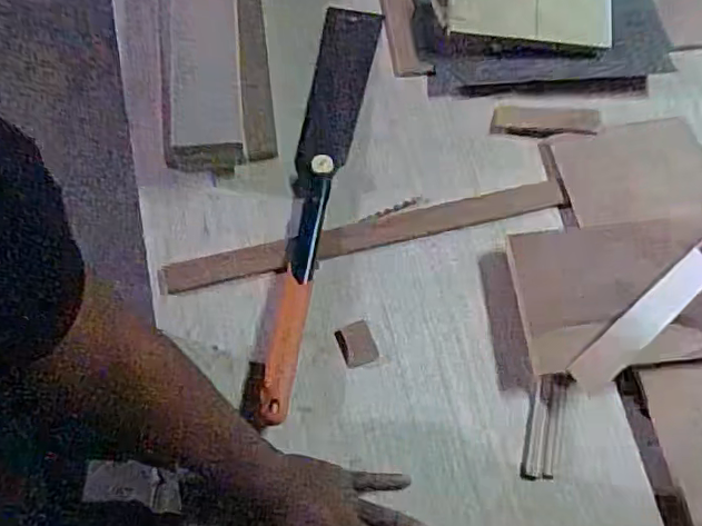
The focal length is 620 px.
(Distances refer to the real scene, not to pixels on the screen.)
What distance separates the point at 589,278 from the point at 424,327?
0.605 feet

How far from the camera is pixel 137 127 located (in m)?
0.744

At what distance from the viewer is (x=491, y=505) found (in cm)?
63.2

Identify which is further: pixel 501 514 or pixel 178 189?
pixel 178 189

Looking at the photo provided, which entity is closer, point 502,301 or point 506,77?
point 502,301

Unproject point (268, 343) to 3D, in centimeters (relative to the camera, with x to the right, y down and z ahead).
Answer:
(-8.9, 8.7, 67.1)

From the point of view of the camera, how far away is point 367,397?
656 millimetres

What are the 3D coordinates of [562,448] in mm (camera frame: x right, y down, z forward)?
(219, 193, 648)

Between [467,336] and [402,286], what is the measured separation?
91 millimetres

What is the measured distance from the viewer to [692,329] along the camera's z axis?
664 mm

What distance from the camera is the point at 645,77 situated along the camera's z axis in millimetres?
779

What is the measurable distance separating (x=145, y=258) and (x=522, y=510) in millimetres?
488

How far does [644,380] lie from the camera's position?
2.142 ft

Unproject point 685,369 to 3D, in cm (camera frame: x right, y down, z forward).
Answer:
(34.7, 11.1, 65.4)

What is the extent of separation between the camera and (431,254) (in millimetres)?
716

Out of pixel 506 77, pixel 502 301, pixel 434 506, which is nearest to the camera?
pixel 434 506

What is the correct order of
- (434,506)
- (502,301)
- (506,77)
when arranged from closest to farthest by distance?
(434,506), (502,301), (506,77)

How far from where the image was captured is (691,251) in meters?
0.688

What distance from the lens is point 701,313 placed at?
26.29 inches

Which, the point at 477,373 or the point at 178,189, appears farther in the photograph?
the point at 178,189

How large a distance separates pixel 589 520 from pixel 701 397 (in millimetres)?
172

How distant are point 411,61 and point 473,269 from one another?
0.957 ft

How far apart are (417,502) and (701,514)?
0.920ft
